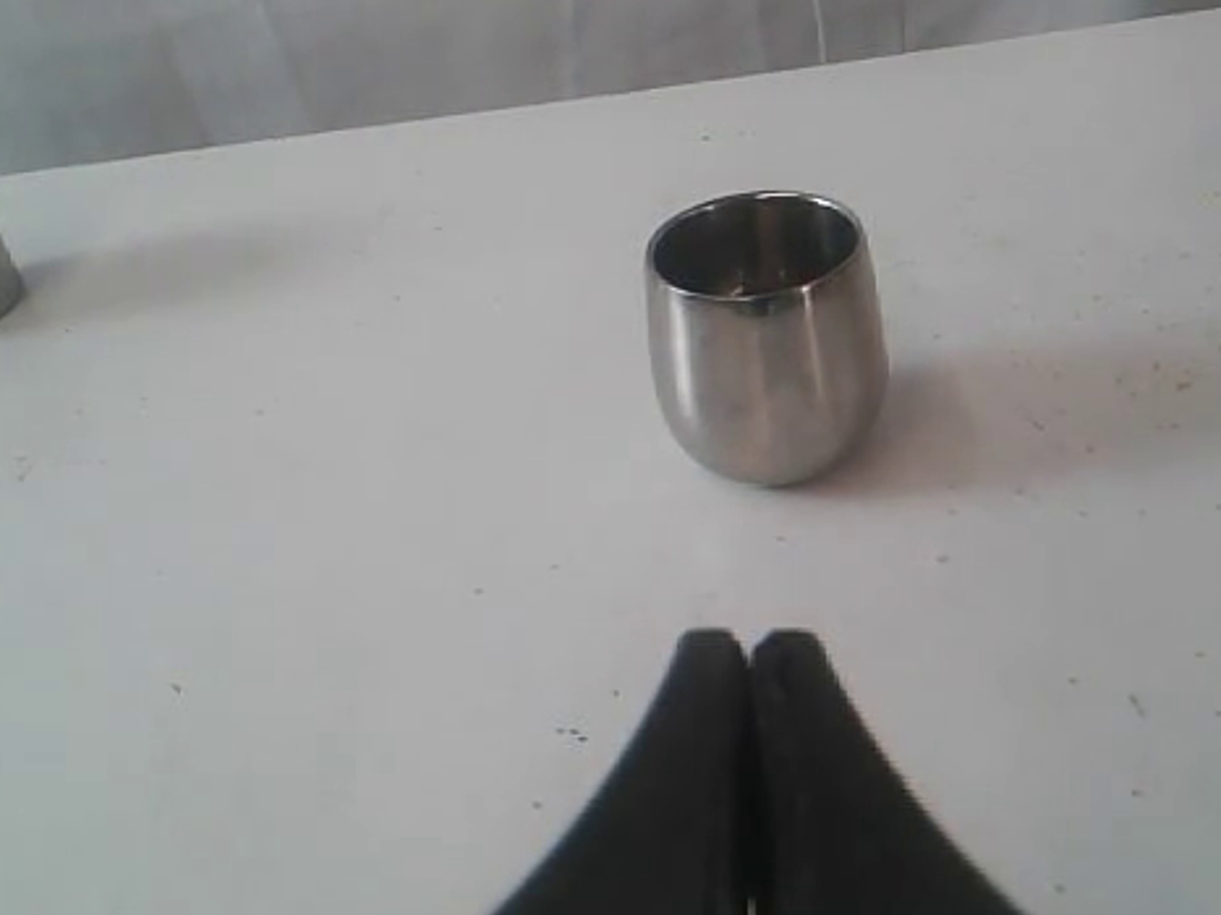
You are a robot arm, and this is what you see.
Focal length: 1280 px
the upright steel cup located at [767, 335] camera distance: 361 mm
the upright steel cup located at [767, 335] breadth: 70 mm
